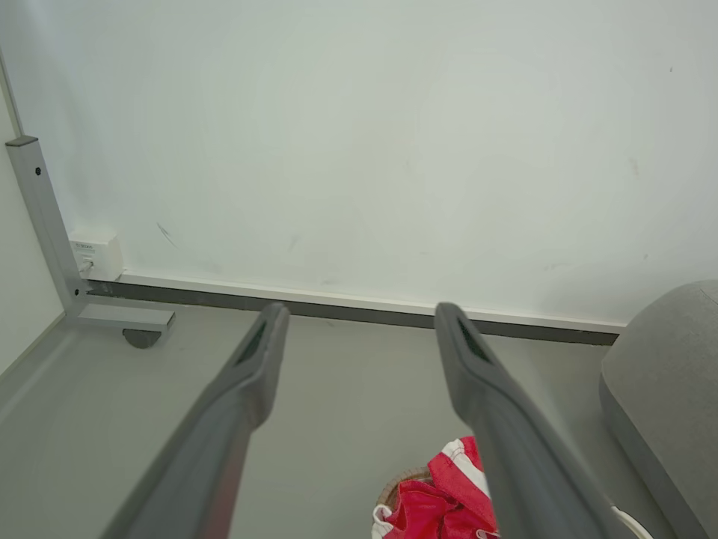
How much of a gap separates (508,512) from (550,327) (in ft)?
3.055

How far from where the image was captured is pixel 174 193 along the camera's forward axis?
0.704 metres

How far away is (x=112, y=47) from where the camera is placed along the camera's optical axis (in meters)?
0.578

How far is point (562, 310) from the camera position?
0.865 meters

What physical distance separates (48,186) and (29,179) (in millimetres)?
36

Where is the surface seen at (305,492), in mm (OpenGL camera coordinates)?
(-78, -327, -516)

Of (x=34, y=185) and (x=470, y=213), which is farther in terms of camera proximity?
(x=470, y=213)

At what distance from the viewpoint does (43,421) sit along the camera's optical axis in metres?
0.547

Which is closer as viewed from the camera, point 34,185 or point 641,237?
point 34,185

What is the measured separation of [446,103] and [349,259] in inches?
13.58

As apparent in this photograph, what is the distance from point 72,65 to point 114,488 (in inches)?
26.26

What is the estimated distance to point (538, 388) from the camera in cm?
76.2

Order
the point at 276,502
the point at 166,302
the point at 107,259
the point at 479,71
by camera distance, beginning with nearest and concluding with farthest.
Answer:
the point at 276,502
the point at 479,71
the point at 107,259
the point at 166,302

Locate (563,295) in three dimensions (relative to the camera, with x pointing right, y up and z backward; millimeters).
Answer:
(472, -60, -841)

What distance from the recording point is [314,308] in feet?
2.760

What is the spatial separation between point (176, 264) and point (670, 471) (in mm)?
941

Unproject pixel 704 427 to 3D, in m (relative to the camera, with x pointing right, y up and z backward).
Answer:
(0.462, -0.211, -0.464)

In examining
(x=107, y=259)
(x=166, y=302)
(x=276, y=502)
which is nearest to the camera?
(x=276, y=502)

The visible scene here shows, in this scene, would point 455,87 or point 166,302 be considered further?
point 166,302

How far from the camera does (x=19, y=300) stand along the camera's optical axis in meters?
0.535

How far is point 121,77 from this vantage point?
1.971 ft

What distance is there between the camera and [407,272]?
805 mm

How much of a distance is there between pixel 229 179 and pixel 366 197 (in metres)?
0.262
